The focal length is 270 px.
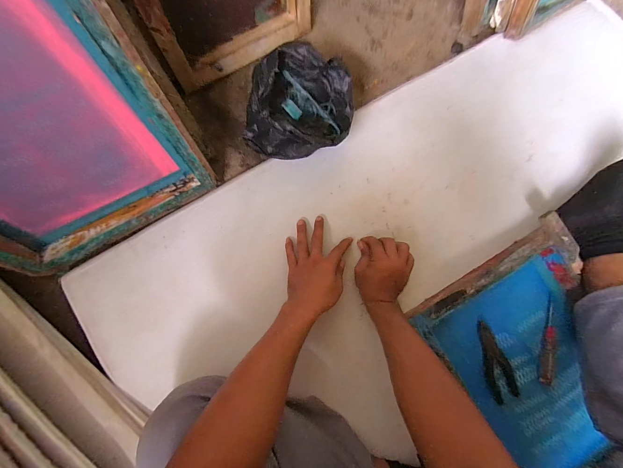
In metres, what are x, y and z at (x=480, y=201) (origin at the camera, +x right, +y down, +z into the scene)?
(0.353, -0.068, 0.563)

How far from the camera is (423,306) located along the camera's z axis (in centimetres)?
49.9

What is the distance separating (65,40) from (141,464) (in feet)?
1.62

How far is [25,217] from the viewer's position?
0.41 m

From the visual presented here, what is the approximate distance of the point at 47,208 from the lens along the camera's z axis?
41.7cm

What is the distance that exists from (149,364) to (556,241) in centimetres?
77.9

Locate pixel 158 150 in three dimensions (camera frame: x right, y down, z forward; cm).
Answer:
(-25.1, -13.6, 44.1)

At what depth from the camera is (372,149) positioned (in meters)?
0.54

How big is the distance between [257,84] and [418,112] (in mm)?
330

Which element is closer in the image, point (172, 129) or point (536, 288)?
point (172, 129)

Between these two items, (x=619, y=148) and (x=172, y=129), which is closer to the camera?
(x=172, y=129)

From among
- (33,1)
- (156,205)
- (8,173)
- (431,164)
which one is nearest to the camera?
(33,1)

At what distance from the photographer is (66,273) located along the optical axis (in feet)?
1.53

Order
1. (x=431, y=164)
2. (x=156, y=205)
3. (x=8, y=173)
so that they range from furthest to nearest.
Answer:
(x=431, y=164) > (x=156, y=205) > (x=8, y=173)

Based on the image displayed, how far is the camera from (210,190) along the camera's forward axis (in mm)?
521

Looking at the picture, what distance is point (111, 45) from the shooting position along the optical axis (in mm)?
284

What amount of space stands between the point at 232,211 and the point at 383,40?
0.52 m

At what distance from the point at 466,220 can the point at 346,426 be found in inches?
17.71

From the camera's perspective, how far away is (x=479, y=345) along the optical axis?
1.692 feet

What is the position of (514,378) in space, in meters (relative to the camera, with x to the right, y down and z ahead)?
(0.387, 0.276, 0.512)

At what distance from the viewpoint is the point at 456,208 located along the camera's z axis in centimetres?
55.3

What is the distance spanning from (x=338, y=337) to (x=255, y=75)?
0.50m

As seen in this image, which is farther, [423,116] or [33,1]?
[423,116]
